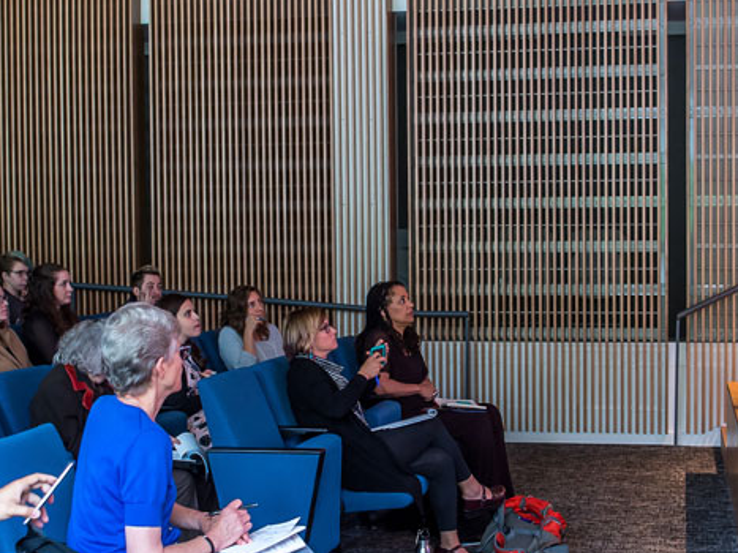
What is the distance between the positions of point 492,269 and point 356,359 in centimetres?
258

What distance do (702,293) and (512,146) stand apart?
6.03 feet

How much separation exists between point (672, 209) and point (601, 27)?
1.49 meters

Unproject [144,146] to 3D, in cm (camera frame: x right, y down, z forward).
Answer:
(-182, -106, 1058)

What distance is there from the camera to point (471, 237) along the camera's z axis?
33.1 feet

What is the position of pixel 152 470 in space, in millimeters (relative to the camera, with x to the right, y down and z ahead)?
(-581, 520, 3451)

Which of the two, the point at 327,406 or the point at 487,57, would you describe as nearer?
the point at 327,406

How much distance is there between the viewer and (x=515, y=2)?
10008 millimetres

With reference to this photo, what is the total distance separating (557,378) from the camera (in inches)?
395

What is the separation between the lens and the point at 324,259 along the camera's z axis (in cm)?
1023

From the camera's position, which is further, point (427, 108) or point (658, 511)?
point (427, 108)

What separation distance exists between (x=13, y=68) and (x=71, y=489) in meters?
7.06

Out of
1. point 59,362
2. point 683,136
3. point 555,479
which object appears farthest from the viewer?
point 683,136

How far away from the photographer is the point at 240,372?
6.02 meters

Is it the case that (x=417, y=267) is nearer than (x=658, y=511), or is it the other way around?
(x=658, y=511)

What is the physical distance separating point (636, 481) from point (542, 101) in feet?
10.3

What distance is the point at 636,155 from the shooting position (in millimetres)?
9877

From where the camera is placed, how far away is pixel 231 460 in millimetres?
5522

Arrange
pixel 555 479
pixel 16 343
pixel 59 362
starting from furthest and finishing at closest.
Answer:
pixel 555 479 → pixel 16 343 → pixel 59 362

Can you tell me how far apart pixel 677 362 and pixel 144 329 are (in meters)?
6.90

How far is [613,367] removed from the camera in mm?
9940

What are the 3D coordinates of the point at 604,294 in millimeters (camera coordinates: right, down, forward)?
(1816, 142, 9930)

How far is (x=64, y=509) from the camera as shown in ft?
13.3
